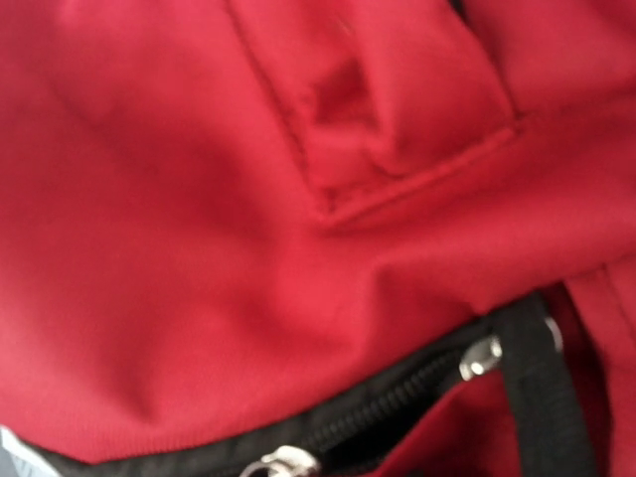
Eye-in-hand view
Q: From where this photo was taken, how far away is the surface at [353, 416]?
(A) 9 cm
(B) 2 cm
(C) 4 cm
(D) 19 cm
A: (A)
Q: From where this photo was taken, how far away is the surface at [398, 295]?
(A) 30 cm
(B) 4 cm
(C) 16 cm
(D) 8 cm
A: (D)
Q: From where this photo was taken, how far away is the surface at [408, 307]?
(A) 4 cm
(B) 18 cm
(C) 8 cm
(D) 37 cm
A: (C)
Q: From where this photo was taken, how far away is the surface at [487, 394]?
(A) 13 cm
(B) 33 cm
(C) 21 cm
(D) 8 cm
A: (D)
Q: From where this photo was taken, how far away is the surface at [218, 101]?
(A) 23 cm
(B) 12 cm
A: (B)
Q: From where this photo was taken, how far away is the surface at [213, 233]?
(A) 18 cm
(B) 11 cm
(C) 4 cm
(D) 7 cm
A: (B)
Q: please estimate depth for the surface at [155, 425]
(A) 10 cm
(B) 17 cm
A: (A)
Q: For the log: distance between the surface at [213, 233] and the surface at [218, 101]?
(A) 2 cm
(B) 9 cm
(C) 6 cm
(D) 3 cm
A: (D)
